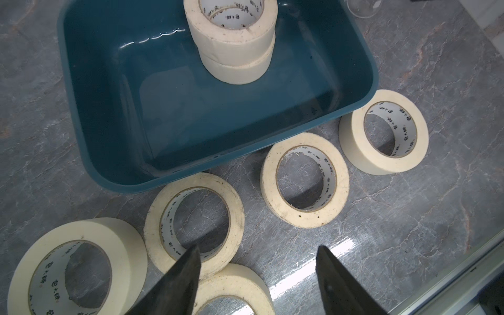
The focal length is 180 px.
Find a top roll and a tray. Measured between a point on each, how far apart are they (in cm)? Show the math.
Top roll: pixel (233, 47), depth ≈ 21.1 cm
Tray: pixel (163, 121), depth ≈ 25.5 cm
Offset in the image plane ≈ 13.2 cm
Depth offset = 25.5 - 21.1 = 4.4 cm
Total distance = √(offset in the image plane² + depth offset²) = √(13.2² + 4.4²) = 13.9 cm
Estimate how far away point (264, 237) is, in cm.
23.9
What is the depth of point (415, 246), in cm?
25.2
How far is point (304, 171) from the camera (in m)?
0.26
